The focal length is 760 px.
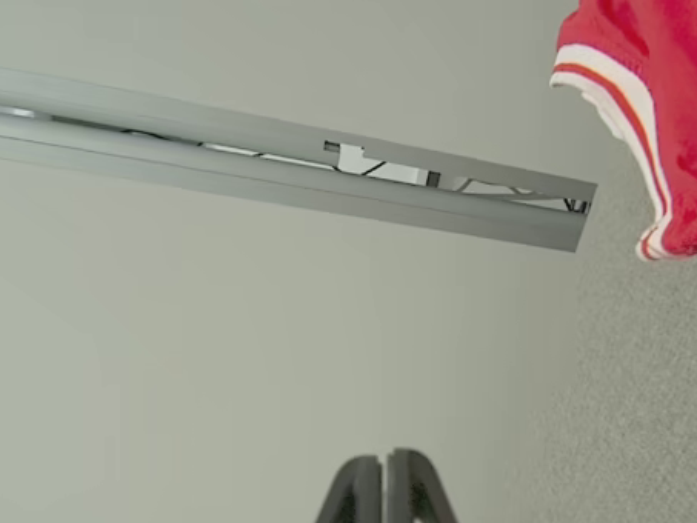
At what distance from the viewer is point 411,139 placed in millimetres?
714

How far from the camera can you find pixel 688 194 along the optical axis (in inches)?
8.27

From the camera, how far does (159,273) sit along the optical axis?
2.430ft

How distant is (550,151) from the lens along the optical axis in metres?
0.717

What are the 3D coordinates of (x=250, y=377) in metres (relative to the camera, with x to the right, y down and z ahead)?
(-0.101, 0.117, 0.767)

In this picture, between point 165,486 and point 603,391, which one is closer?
point 603,391

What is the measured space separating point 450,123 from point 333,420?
0.312 m

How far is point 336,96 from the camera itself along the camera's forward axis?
0.705 metres

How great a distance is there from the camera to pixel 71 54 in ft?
2.284

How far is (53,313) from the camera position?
0.748m

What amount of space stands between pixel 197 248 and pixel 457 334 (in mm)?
265

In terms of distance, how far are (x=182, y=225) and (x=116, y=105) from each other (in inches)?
4.50

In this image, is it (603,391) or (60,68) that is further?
(60,68)

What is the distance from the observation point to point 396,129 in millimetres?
712

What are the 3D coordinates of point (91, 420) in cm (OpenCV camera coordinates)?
(-26.6, 16.4, 77.6)

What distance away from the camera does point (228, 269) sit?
2.428 ft

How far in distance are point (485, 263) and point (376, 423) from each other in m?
0.199

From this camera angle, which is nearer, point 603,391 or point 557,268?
point 603,391

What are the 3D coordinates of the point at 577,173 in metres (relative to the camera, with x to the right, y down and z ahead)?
(0.212, -0.080, 0.723)

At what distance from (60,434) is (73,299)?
0.150 meters

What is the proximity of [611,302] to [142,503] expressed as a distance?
0.623 meters
